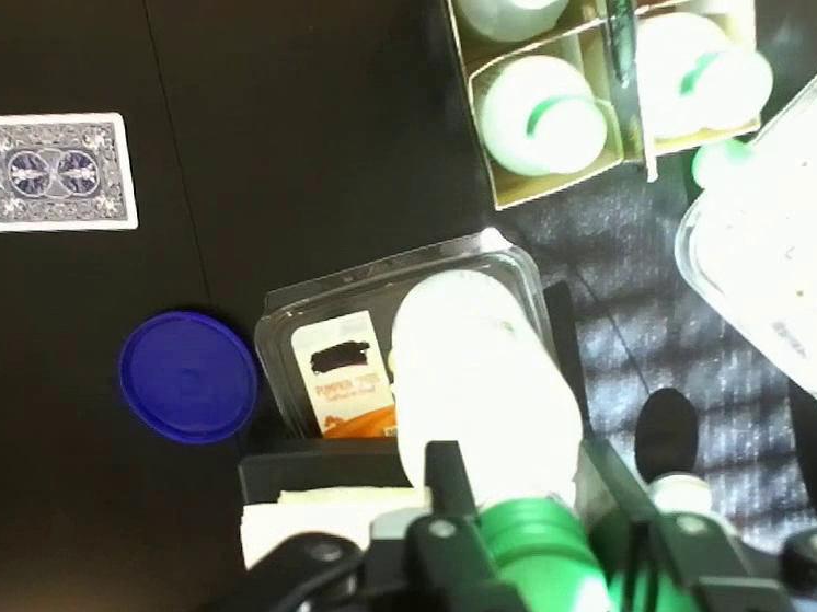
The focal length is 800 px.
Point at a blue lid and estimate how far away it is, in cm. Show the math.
Location: (186, 359)
Opposite edges: (139, 327), (240, 427)
Size in the image = √((240 − 139)² + (427 − 327)²) = 142 px
True size ≈ 8.8 cm
Depth = focal length × true size / size in the image = 800 × 8.8 / 142 = 49.6 cm
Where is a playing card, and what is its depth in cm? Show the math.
Location: (50, 157)
Opposite edges: (50, 115), (52, 230)
Size in the image = √((52 − 50)² + (230 − 115)²) = 115 px
True size ≈ 6.4 cm
Depth = focal length × true size / size in the image = 800 × 6.4 / 115 = 44.5 cm
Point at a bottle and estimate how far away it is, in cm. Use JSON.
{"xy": [542, 124], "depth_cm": 27.9}
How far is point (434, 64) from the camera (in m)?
0.42
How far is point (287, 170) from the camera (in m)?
0.45
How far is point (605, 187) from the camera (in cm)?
44.5
